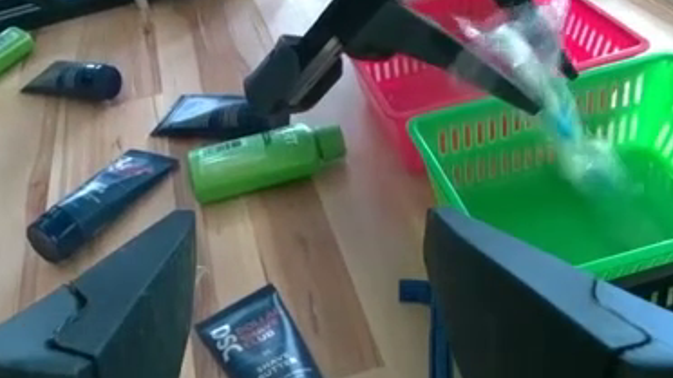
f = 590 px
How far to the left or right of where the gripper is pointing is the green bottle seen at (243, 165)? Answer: I'd say 2.4 centimeters left.
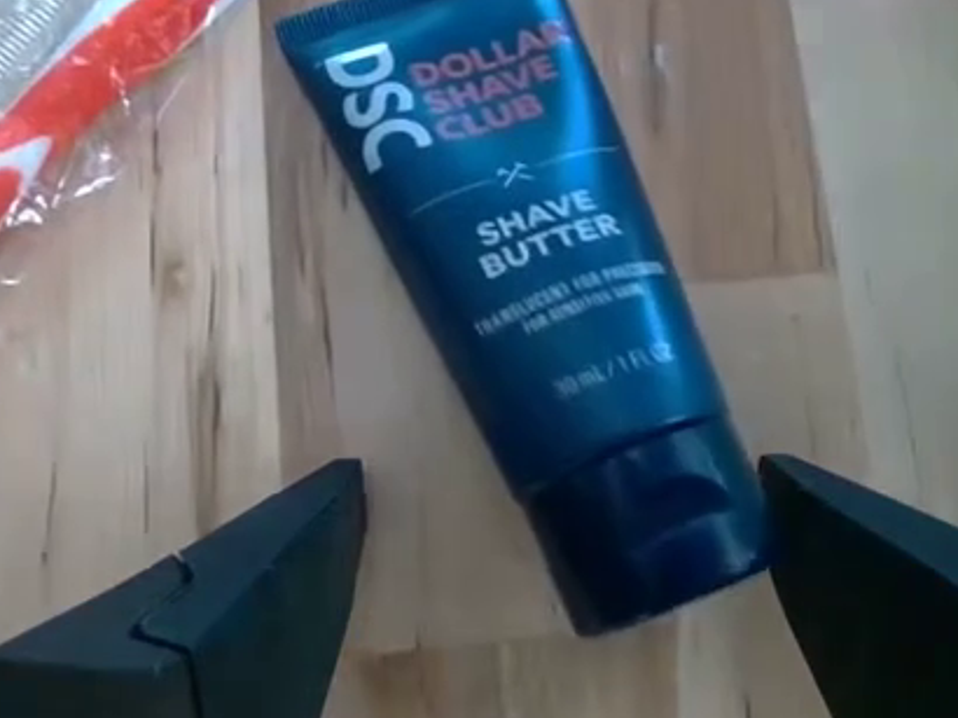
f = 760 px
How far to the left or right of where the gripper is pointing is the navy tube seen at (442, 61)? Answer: I'd say 1.9 centimeters left.
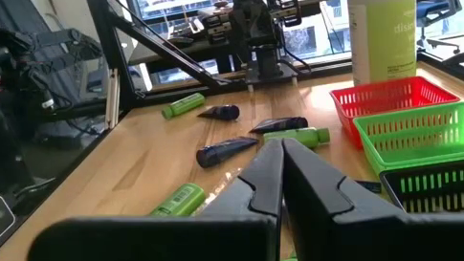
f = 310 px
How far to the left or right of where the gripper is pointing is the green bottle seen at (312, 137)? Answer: I'd say 7.0 centimeters right.
